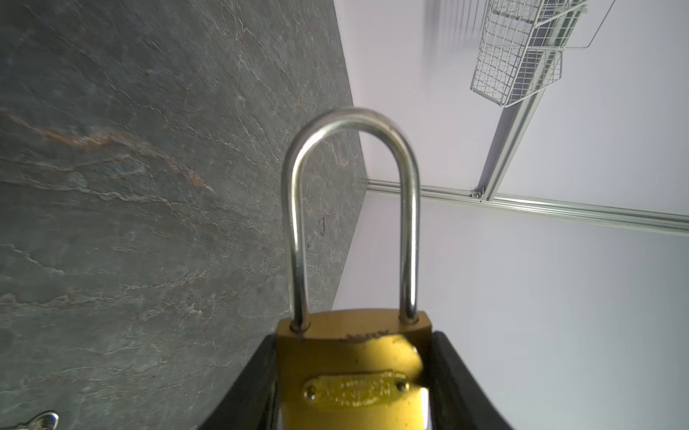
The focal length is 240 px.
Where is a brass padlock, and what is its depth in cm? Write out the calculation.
Location: (352, 356)
Opposite edges: (287, 268), (417, 268)
Size in pixels = 417 - 287 = 130 px
Physical size ≈ 4.4 cm
Depth = focal length · physical size / size in pixels = 240 · 4.4 / 130 = 8.1 cm
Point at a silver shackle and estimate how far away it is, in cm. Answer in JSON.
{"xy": [357, 118], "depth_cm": 7.2}
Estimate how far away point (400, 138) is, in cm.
7.5
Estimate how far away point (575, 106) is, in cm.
49.5
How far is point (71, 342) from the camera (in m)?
0.16
